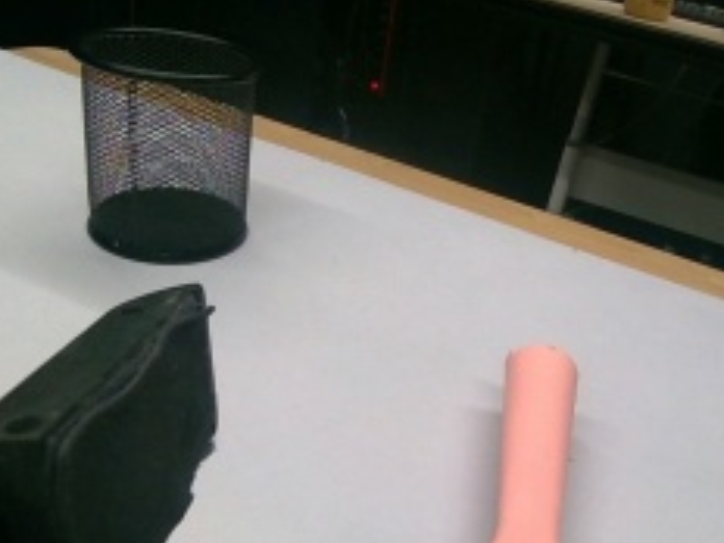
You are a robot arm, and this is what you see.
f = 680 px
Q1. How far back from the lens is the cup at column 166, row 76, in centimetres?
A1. 29.9 cm

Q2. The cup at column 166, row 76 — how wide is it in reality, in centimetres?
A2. 7.6 cm

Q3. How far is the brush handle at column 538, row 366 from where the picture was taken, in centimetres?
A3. 25.3 cm

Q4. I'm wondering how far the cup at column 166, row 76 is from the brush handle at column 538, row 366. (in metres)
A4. 0.204 m

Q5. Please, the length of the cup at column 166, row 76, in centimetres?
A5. 12.7 cm

